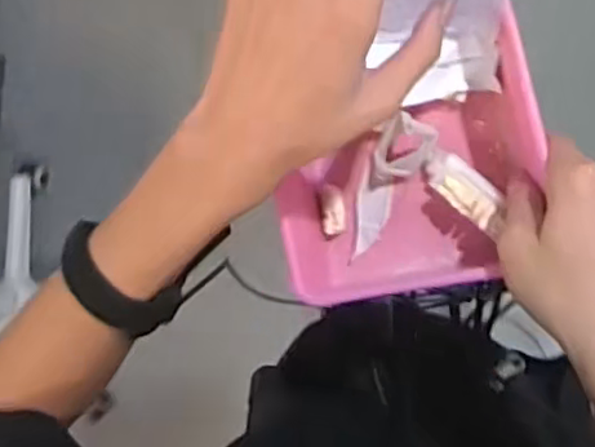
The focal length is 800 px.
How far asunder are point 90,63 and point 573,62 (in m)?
1.288

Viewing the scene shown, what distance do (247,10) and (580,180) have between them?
0.620ft

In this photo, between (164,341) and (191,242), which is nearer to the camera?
(191,242)

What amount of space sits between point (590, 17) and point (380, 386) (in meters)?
1.800

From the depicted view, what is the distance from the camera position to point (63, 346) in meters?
0.468

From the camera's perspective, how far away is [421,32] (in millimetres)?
394

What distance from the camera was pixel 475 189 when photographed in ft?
1.605

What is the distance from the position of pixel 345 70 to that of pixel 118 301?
0.571 feet

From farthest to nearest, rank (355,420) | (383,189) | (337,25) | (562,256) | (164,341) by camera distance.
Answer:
(164,341) → (355,420) → (383,189) → (562,256) → (337,25)

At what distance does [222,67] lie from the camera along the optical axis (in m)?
0.387

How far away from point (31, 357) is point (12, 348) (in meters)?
0.013

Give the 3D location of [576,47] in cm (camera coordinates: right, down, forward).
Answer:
(77.0, -48.6, 213.4)

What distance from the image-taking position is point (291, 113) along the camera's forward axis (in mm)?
382

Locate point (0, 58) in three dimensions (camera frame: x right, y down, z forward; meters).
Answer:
(-0.666, -0.371, 1.814)

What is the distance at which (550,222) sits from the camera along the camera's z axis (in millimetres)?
409

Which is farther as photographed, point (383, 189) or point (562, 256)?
point (383, 189)

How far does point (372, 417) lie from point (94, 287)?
0.244 metres

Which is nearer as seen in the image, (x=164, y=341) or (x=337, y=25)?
(x=337, y=25)

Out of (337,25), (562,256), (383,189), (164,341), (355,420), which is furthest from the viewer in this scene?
(164,341)

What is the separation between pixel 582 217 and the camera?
397mm

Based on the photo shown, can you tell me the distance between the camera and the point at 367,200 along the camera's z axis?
0.524 m

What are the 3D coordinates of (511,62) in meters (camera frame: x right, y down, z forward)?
(0.128, -0.096, 0.463)

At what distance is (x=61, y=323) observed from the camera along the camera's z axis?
46.7 centimetres
